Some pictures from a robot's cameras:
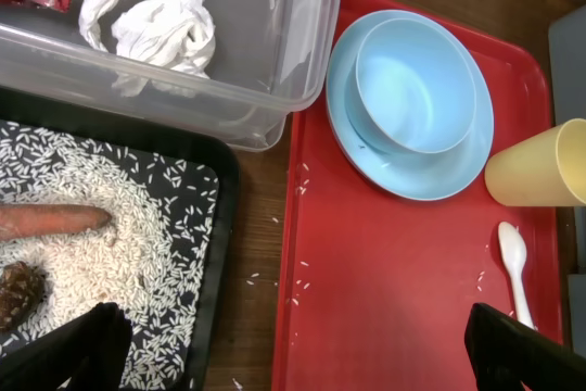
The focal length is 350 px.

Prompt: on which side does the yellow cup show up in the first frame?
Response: Right.

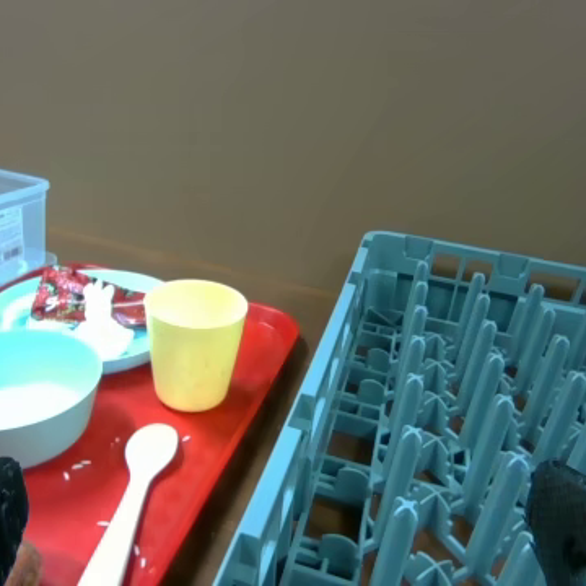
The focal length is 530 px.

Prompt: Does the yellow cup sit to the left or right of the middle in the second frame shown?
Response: Left.

